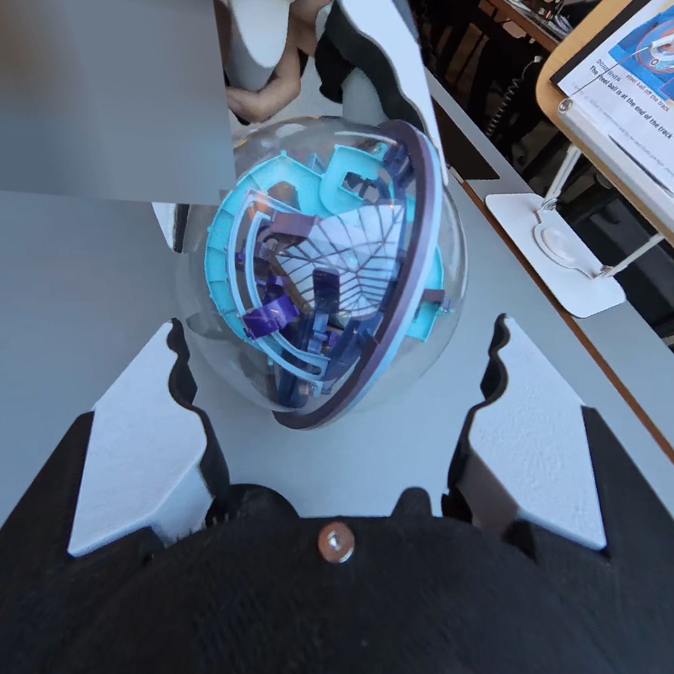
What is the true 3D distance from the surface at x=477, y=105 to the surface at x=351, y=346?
253 cm
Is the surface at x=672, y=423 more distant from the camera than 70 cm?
nope
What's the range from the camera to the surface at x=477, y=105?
193 cm
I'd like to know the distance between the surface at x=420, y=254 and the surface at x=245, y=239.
7 cm
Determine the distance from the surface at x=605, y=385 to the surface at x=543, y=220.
27 cm
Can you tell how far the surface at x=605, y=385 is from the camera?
35 cm
